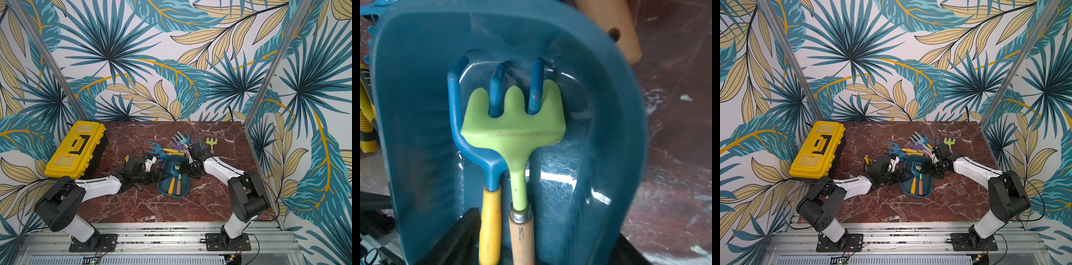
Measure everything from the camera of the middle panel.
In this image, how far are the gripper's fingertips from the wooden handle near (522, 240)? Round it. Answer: 6 centimeters.
